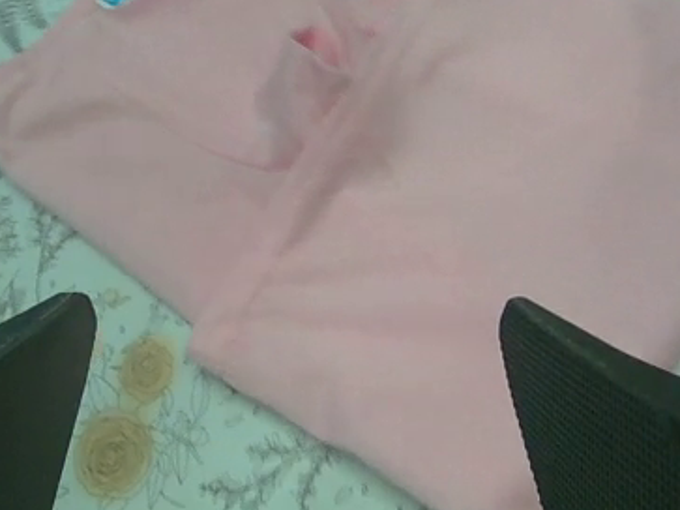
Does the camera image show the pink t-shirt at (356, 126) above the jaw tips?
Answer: yes
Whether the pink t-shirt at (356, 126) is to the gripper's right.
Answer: yes
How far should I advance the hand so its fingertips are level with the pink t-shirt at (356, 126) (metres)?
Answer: around 0.197 m
